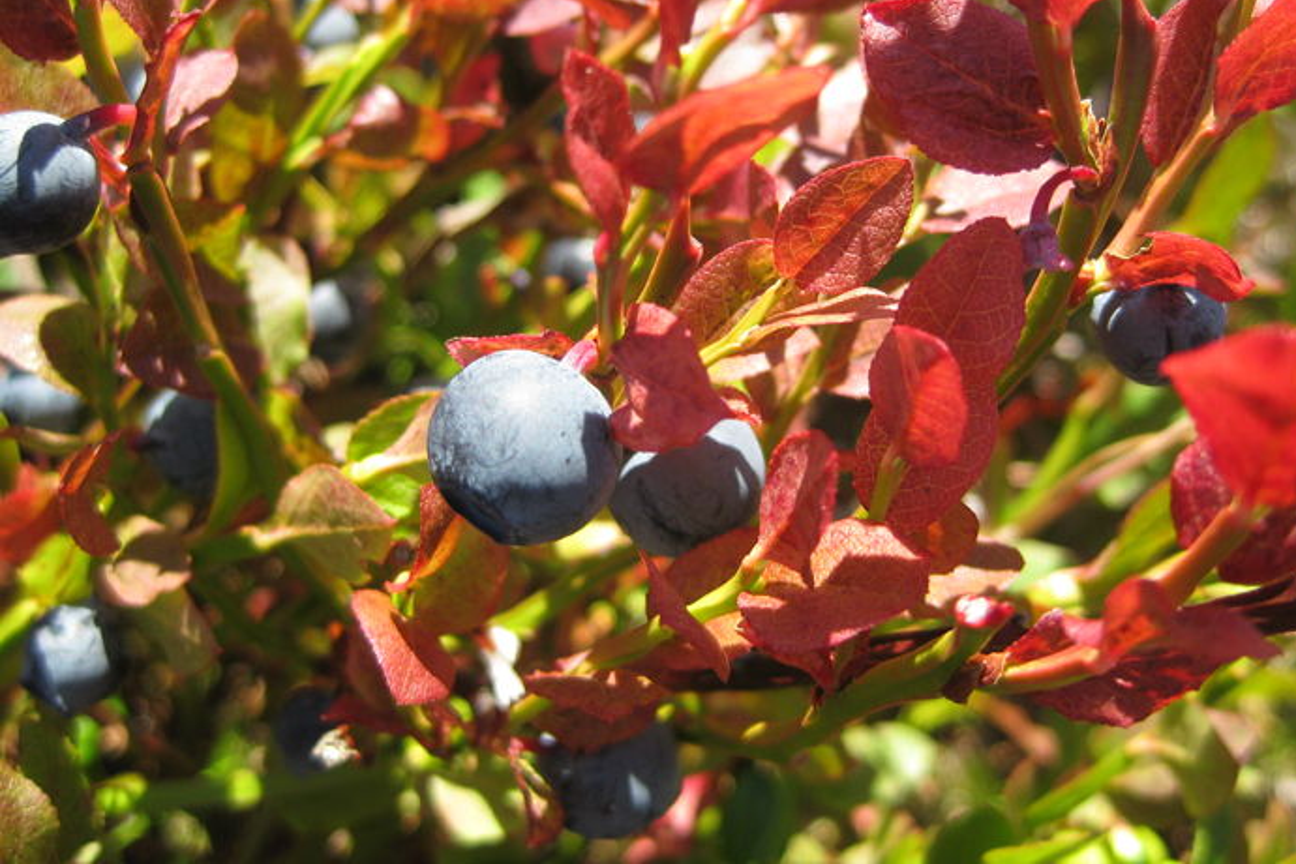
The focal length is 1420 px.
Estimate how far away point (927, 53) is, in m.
0.059
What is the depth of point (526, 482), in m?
0.055
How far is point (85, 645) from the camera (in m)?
0.075
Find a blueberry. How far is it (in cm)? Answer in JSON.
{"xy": [522, 448], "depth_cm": 5.4}
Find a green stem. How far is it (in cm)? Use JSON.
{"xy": [203, 323], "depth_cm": 6.4}
